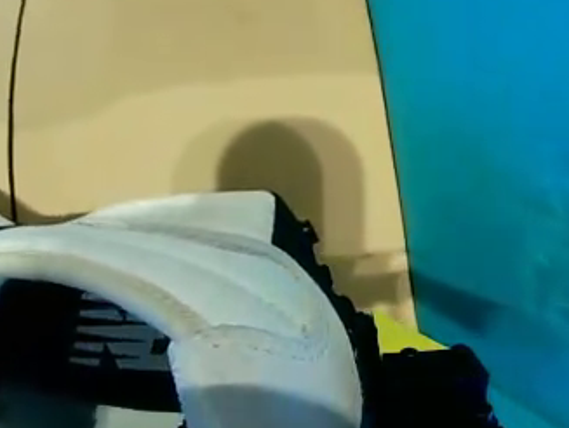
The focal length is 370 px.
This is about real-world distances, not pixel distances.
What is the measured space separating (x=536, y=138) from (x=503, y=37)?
34 millimetres

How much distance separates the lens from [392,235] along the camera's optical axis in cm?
18.5

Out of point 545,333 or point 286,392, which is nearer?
point 286,392

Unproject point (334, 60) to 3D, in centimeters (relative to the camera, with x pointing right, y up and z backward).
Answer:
(2.5, 8.0, -17.8)

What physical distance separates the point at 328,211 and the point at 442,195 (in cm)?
5.8

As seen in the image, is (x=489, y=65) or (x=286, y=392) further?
(x=489, y=65)

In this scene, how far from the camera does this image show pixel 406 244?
186 mm

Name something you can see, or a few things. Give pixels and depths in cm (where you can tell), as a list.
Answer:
- box (491,100): 10.1 cm
- shoe (195,274)

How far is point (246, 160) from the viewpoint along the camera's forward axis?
0.572ft

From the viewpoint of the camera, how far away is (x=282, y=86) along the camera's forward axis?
17.5 centimetres

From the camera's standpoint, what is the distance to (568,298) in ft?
0.260

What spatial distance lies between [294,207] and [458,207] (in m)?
0.078

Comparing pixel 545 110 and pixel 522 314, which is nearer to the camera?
pixel 545 110

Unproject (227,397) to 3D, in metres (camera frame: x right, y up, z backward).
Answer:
(-0.012, -0.034, -0.062)

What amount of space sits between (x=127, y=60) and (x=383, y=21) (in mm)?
134

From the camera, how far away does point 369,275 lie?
0.184 metres

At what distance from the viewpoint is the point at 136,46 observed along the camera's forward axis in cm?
16.5

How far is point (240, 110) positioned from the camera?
173mm
